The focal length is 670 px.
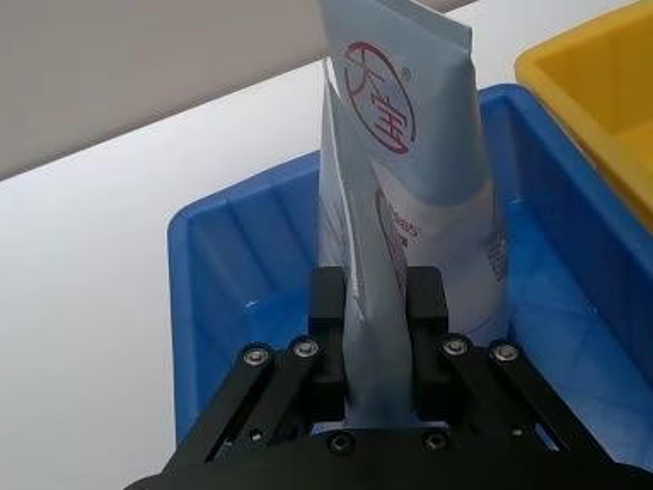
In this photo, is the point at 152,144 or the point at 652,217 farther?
the point at 152,144

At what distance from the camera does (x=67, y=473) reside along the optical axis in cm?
32.0

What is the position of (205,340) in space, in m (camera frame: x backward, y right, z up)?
(-0.280, -0.049, -0.039)

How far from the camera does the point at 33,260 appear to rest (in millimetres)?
421

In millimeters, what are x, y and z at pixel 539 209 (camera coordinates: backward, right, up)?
(-327, 105, 18)

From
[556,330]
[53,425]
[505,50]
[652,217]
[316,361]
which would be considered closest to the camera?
[316,361]

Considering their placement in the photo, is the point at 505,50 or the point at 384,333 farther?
the point at 505,50

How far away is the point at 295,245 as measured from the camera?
0.33 m

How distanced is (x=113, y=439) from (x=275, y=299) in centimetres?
10.2

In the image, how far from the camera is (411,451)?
117 millimetres

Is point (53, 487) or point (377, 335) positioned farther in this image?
point (53, 487)

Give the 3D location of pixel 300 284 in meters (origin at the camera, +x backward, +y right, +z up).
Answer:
(-0.353, -0.013, -0.020)

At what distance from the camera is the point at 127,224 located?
0.42 m

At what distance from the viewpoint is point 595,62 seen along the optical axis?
0.33 meters

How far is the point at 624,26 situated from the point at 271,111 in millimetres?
233

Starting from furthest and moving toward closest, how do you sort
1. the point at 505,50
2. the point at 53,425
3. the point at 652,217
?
the point at 505,50 → the point at 53,425 → the point at 652,217

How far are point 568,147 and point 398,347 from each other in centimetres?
15.6

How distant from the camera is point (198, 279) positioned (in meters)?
0.30

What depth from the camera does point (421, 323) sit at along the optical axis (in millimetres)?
163

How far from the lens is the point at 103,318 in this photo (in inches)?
14.76

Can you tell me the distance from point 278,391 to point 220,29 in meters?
0.39

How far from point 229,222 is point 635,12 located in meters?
0.23

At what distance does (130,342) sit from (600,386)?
0.23 m
